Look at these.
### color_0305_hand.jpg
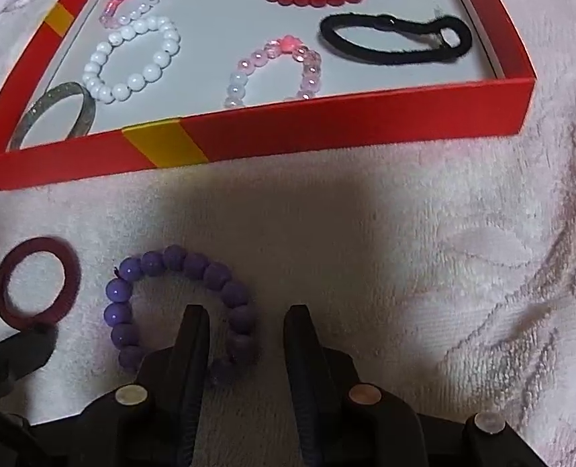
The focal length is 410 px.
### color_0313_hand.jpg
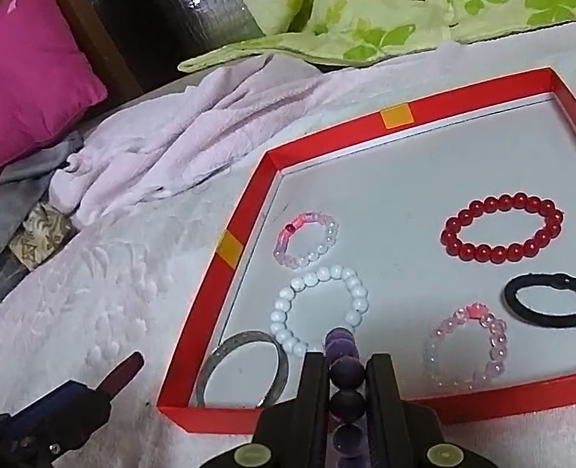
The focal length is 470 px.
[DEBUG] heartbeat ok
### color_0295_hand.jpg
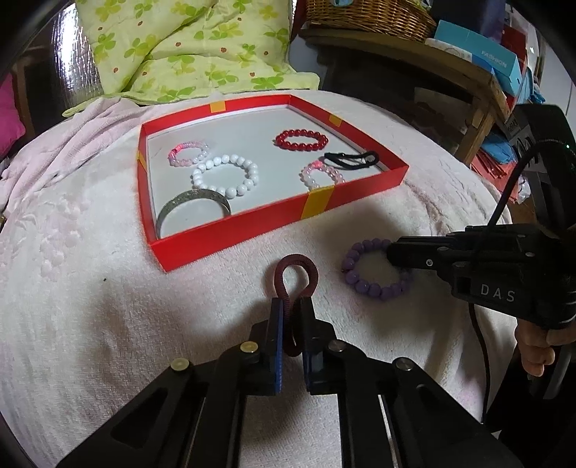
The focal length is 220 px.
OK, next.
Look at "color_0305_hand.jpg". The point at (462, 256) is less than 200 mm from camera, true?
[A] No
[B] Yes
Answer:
[B] Yes
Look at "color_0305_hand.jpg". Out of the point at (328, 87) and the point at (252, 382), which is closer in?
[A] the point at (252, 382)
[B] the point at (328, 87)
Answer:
[A] the point at (252, 382)
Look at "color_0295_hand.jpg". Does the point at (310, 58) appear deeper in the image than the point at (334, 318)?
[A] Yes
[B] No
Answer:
[A] Yes
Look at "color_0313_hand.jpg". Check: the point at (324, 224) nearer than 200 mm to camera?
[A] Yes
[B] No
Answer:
[B] No
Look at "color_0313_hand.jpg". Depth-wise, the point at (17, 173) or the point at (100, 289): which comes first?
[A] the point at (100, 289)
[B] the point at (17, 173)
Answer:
[A] the point at (100, 289)
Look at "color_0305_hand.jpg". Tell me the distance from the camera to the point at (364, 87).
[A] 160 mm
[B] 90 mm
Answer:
[A] 160 mm
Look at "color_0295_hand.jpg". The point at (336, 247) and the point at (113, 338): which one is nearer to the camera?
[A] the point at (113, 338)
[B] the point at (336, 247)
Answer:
[A] the point at (113, 338)
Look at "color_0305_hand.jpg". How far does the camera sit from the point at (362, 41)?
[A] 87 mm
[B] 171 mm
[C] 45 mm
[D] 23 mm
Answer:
[B] 171 mm
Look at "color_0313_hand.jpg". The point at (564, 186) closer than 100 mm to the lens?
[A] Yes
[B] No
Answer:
[B] No
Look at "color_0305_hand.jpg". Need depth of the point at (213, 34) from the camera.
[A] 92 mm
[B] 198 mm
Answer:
[B] 198 mm
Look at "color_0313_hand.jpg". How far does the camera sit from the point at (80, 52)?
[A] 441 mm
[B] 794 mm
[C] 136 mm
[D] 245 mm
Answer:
[B] 794 mm
